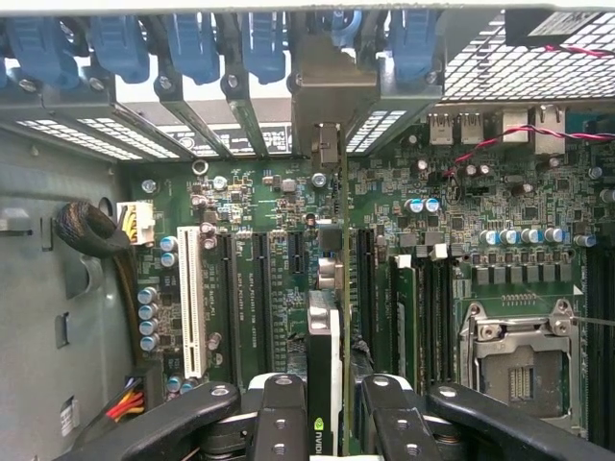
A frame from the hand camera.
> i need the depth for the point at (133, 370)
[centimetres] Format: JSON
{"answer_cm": 22}
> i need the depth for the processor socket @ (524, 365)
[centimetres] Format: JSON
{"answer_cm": 23}
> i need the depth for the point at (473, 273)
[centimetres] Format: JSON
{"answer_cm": 23}
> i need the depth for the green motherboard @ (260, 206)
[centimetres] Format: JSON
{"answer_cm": 22}
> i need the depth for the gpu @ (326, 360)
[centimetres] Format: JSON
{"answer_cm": 13}
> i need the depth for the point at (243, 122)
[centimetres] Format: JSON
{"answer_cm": 14}
